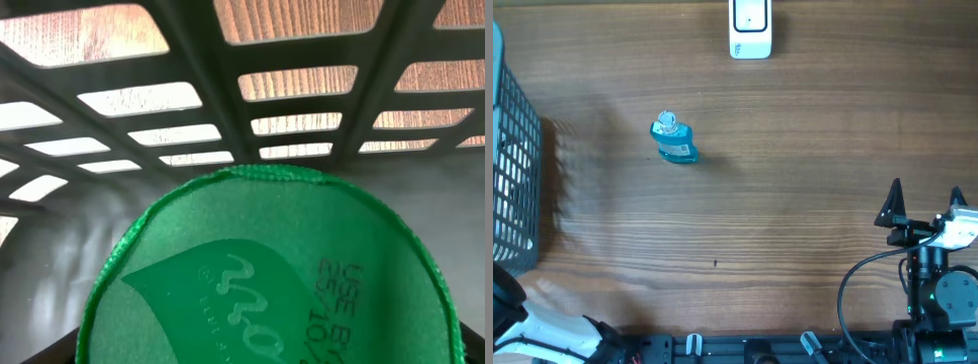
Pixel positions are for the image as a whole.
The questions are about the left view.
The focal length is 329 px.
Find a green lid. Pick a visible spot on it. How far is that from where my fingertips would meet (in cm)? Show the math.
Where the fingertips would meet: pixel (271, 299), depth ≈ 9.5 cm
Green lid: pixel (274, 252), depth ≈ 5.6 cm
Forward = object depth - fingertip depth = 5.6 - 9.5 = -3.9 cm
Right of the fingertips ≈ 0.1 cm
Down from the fingertips ≈ -2.2 cm
Straight-line distance = sqrt(forward^2 + right^2 + down^2) = sqrt((-3.9)^2 + 0.1^2 + (-2.2)^2) = 4.5 cm
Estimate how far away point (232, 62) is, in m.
0.062
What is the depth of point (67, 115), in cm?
7.8
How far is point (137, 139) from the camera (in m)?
0.097
